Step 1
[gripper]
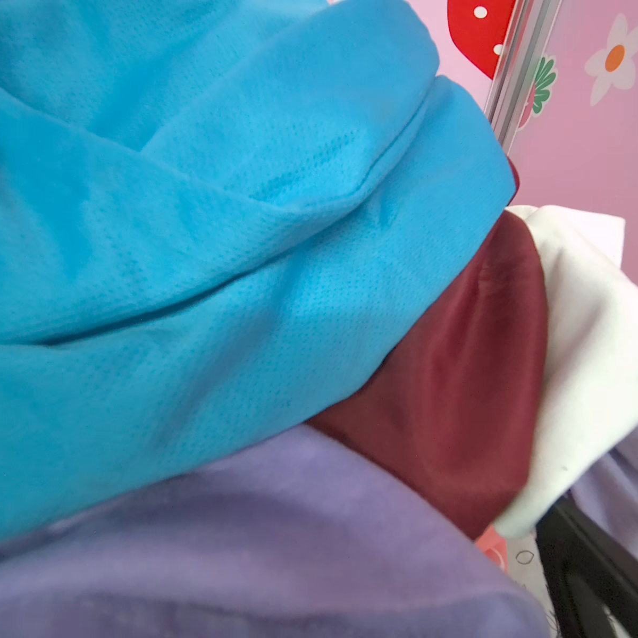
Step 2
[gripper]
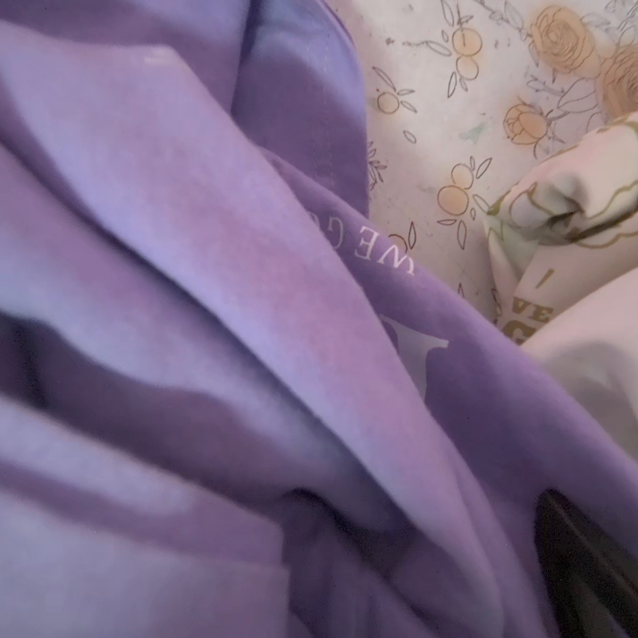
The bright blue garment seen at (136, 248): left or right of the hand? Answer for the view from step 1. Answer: Left.
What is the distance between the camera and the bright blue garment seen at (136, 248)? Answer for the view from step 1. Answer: ~2.6in.
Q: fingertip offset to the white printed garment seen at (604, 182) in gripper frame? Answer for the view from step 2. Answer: Right: 2.7in, up: 2.9in, forward: 1.6in.
